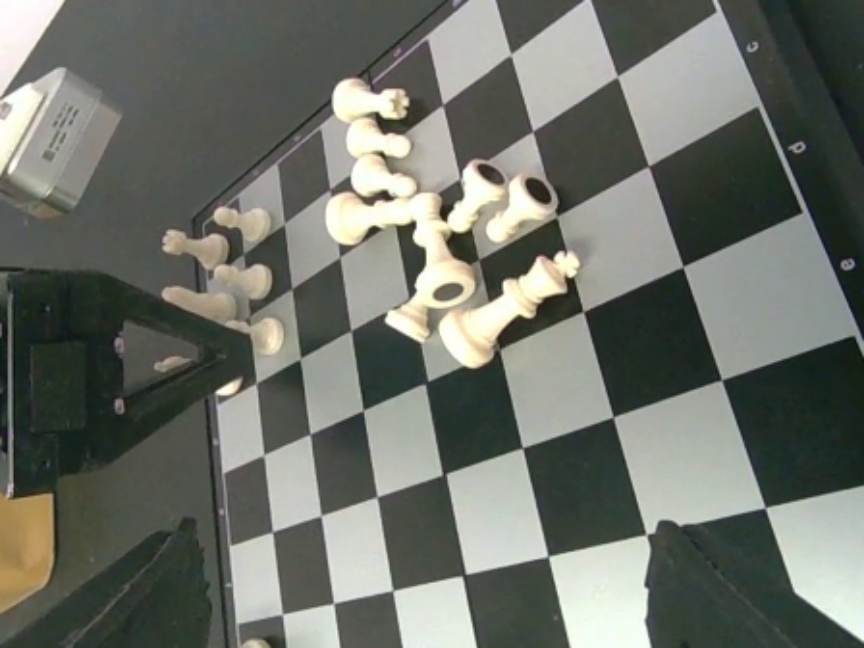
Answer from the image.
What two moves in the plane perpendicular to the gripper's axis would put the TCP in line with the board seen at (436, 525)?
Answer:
Right: 0.2in and down: 3.9in.
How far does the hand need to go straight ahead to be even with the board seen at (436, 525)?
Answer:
4.6in.
